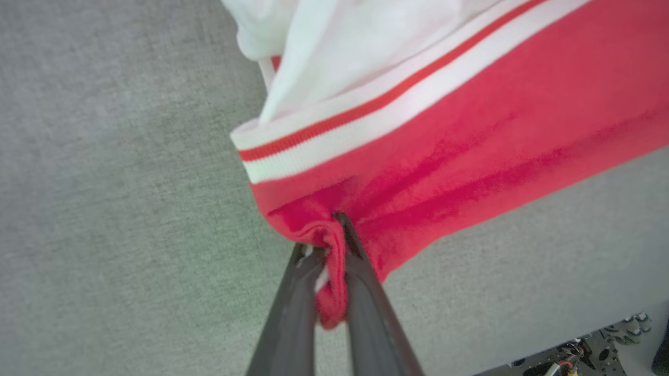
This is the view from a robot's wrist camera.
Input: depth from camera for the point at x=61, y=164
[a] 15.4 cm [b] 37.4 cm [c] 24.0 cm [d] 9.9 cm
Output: d
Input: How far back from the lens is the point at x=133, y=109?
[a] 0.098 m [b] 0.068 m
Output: a
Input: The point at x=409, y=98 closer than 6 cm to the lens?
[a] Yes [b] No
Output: b
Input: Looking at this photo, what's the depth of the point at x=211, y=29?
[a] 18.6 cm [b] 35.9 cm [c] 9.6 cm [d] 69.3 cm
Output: c
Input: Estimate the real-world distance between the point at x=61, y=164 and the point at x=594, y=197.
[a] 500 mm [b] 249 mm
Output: b
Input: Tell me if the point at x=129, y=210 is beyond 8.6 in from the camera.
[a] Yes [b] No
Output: b
